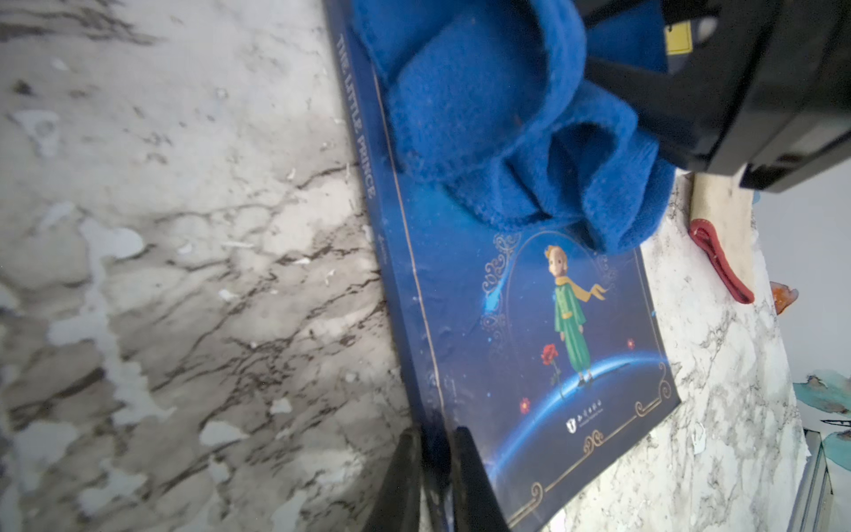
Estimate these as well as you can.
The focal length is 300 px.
1. Would the hand remain short of the blue cloth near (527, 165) following a 2 centimetres forward move along its axis? True or false?
True.
2. Along the viewing direction, how far away is the navy book?
Approximately 12.6 centimetres.
3. Move the jaws to point at the blue cloth: how far each way?
Slide 3.6 centimetres to the right and 7.1 centimetres up.
4. what's the side-to-side gap from the fingers to the navy book
Estimate: 4.4 centimetres to the right.
